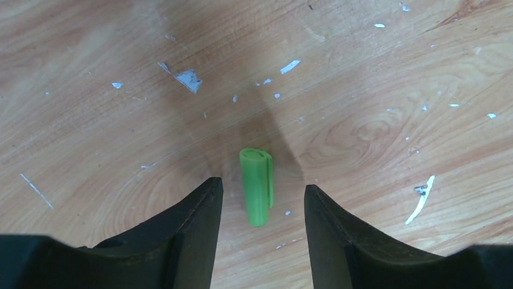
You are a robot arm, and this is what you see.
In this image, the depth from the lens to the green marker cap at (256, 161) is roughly 14.1 cm.
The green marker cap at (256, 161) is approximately 1.4 cm in width.
